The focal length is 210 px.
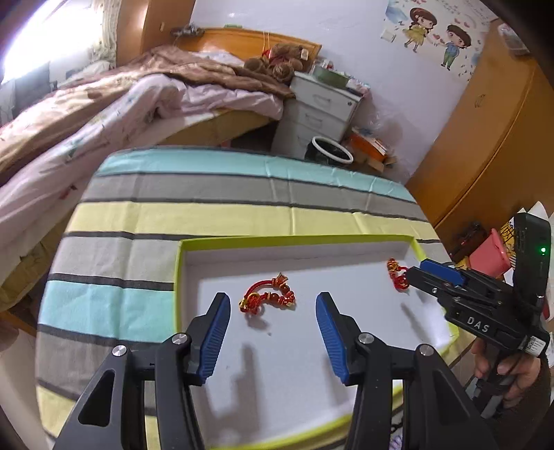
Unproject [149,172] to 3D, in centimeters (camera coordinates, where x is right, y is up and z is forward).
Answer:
(-16.1, 8.9, 22.9)

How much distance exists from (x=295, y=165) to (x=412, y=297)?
0.839ft

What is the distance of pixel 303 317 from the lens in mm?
172

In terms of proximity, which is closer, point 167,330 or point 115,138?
point 167,330

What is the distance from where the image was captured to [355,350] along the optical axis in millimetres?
73

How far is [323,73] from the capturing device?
0.862m

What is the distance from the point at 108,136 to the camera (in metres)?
0.345

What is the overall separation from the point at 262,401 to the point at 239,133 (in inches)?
41.16

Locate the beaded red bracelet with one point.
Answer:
(268, 298)

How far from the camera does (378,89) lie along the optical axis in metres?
1.084

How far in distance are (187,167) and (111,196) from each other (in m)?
0.108

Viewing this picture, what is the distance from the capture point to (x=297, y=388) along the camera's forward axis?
13.4cm

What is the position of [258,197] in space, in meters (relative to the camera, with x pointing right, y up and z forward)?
(-0.019, 0.053, 0.251)

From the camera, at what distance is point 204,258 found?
0.170 metres

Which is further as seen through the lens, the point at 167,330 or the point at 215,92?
the point at 215,92

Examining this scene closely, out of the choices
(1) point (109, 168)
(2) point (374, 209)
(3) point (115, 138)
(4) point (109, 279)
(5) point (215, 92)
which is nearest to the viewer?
(4) point (109, 279)

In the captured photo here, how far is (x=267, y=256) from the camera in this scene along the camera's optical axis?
0.192m

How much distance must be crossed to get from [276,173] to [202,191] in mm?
111
